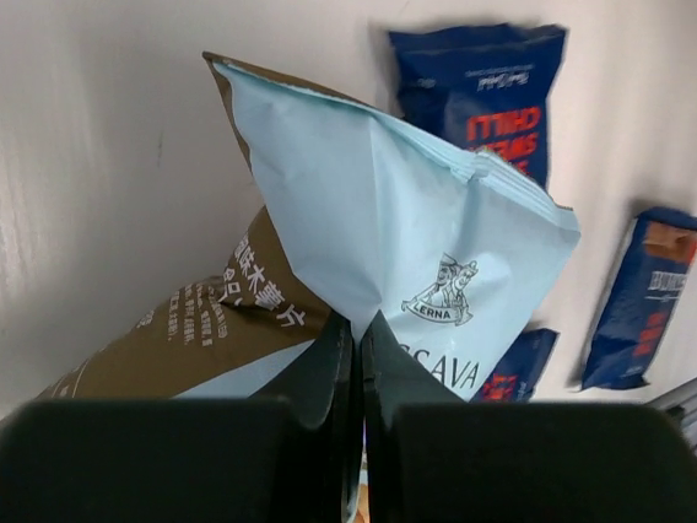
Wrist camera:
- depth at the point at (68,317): 22.4 cm
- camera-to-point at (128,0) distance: 19.9 cm
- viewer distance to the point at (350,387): 8.8 cm
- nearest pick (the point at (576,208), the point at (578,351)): The point at (576,208)
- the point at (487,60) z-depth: 26.4 cm
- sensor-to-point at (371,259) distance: 13.1 cm
